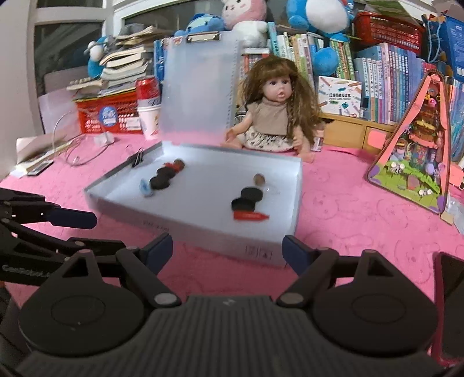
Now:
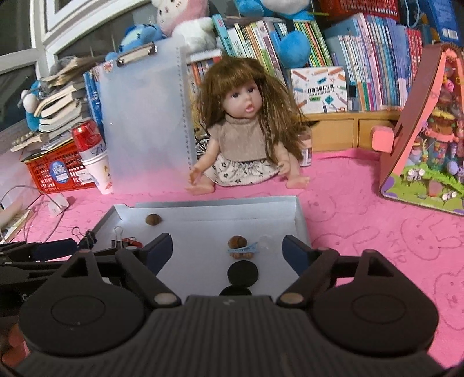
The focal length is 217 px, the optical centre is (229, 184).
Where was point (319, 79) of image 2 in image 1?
[340, 88]
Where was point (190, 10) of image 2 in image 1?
[251, 13]
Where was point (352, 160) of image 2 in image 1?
[354, 157]
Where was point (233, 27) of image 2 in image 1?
[282, 34]
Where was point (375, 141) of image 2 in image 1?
[370, 139]
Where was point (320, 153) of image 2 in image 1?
[330, 146]
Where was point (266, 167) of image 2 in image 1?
[284, 143]
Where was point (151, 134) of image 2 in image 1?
[202, 99]
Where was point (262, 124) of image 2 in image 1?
[288, 109]
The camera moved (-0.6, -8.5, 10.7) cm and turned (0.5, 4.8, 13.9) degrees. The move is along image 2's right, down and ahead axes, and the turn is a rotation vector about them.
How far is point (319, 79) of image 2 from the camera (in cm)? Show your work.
Same point in image 1: (340, 88)
Lens distortion: too large to triangulate
Depth by eye ≈ 37.6 cm
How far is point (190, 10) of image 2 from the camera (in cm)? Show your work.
Same point in image 1: (251, 13)
Lens distortion: too large to triangulate
Depth by eye ≈ 39.3 cm
